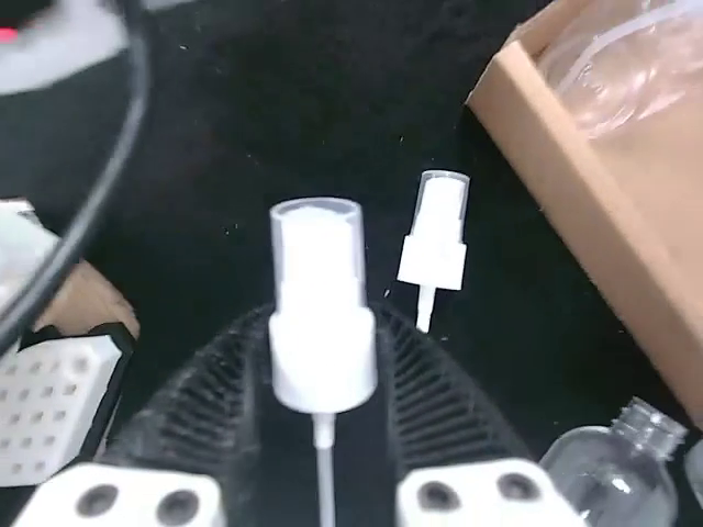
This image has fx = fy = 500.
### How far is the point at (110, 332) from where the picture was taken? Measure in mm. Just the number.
201

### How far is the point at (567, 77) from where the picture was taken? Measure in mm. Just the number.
190

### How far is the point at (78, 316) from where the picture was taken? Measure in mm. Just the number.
204

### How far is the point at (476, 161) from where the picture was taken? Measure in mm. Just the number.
191

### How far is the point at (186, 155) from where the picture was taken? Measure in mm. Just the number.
198

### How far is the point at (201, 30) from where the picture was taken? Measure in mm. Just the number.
195

